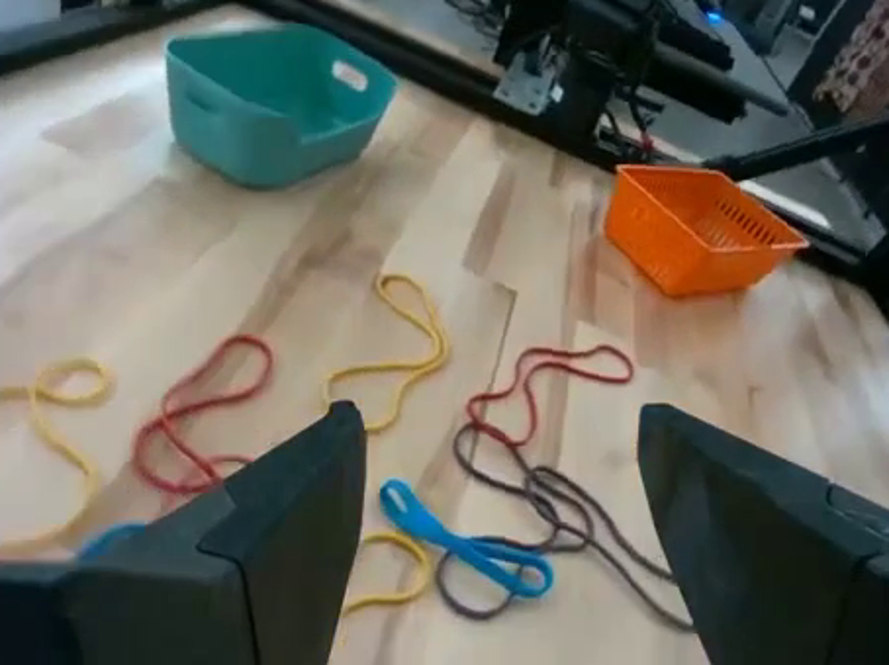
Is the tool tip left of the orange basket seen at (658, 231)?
yes

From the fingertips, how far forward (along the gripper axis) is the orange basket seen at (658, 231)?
0.388 meters

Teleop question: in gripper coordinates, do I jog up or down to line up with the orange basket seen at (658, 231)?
down

